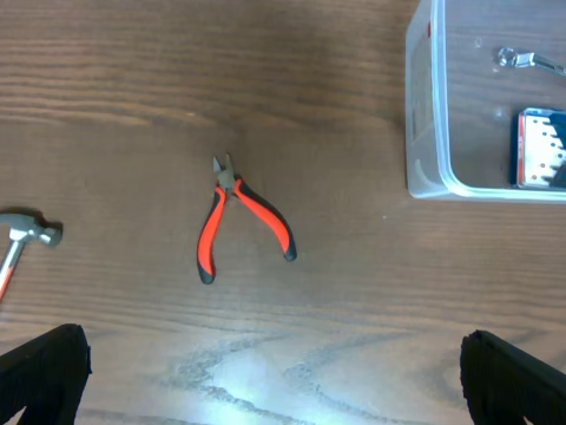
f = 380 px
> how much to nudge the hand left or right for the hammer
To line the gripper up with the hammer, it needs to move 20.6 centimeters left.
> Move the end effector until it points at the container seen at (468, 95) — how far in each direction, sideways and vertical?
Pointing the fingers straight at the container calls for a shift of 17.7 centimeters right and 1.5 centimeters up.
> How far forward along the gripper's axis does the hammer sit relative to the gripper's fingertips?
Along the gripper's pointing direction, the hammer lies ahead of the fingertips by 20.6 centimeters.
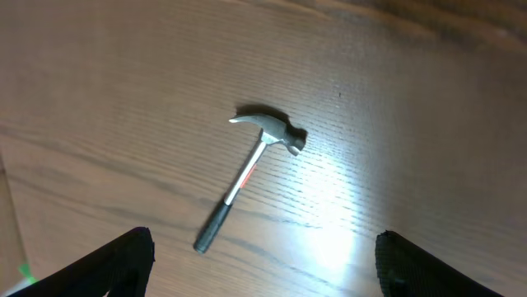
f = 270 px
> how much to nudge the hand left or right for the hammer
To line the gripper up with the hammer, it needs to move 1.1 centimeters right.
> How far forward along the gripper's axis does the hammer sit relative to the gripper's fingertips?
Along the gripper's pointing direction, the hammer lies ahead of the fingertips by 13.9 centimeters.
